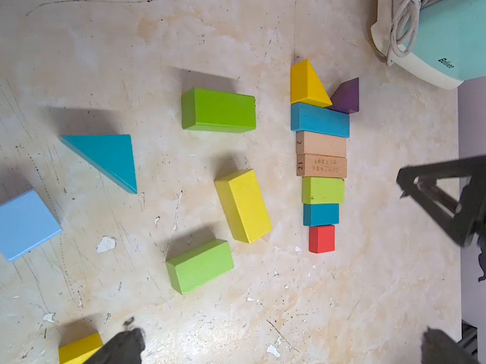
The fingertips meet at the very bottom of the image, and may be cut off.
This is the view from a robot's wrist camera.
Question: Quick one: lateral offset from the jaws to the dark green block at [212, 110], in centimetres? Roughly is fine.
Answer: left by 5 cm

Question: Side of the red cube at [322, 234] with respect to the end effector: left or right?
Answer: right

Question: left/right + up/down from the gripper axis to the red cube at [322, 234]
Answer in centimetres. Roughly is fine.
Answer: right by 6 cm / down by 13 cm

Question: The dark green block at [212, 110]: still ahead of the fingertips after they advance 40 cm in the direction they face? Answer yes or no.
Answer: no

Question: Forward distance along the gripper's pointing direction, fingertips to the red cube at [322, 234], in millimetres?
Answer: 229 mm

